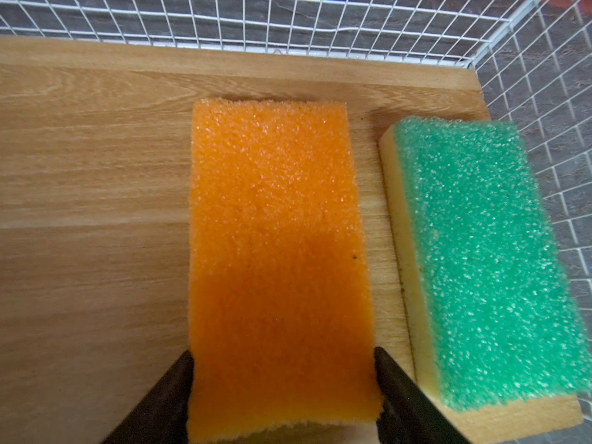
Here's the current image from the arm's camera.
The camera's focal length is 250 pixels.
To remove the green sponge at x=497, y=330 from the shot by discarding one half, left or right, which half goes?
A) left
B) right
B
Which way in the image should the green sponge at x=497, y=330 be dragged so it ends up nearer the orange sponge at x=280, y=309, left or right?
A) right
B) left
B
